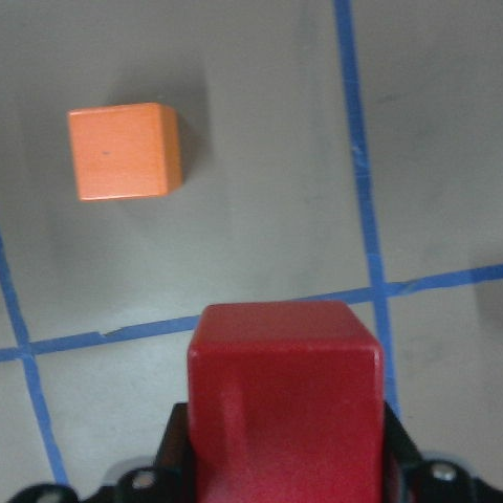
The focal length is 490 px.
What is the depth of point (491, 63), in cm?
28.7
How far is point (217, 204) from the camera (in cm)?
31.3
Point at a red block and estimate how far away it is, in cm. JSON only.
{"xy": [286, 374], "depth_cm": 12.8}
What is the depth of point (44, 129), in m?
0.31
